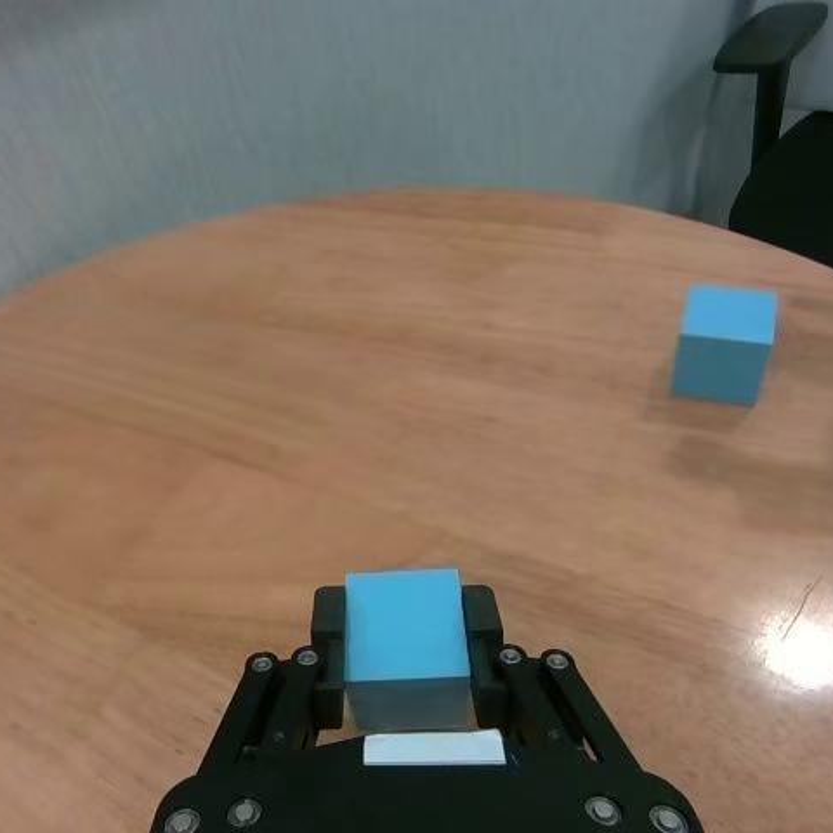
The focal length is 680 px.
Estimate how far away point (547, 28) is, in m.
0.715
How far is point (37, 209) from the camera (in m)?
0.421
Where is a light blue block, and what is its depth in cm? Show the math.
Position in the image: (726, 339)
Endpoints: (717, 400), (733, 289)
Size in pixels = √((733 - 717)² + (400 - 289)²) = 112 px
Physical size ≈ 4.1 cm
Distance from the camera = focal length × physical size / size in pixels = 680 × 4.1 / 112 = 24.9 cm
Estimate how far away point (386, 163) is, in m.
0.625
